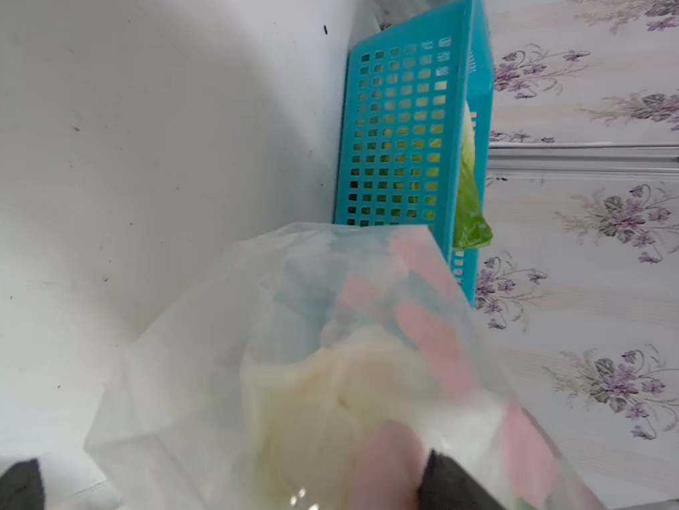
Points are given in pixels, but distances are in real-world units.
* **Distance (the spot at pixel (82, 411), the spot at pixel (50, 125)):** 11 centimeters
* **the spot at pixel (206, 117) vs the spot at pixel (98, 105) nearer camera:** the spot at pixel (98, 105)
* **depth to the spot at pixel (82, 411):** 18 centimeters
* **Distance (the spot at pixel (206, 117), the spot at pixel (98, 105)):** 8 centimeters
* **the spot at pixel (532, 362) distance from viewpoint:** 82 centimeters
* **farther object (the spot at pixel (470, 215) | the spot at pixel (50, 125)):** the spot at pixel (470, 215)
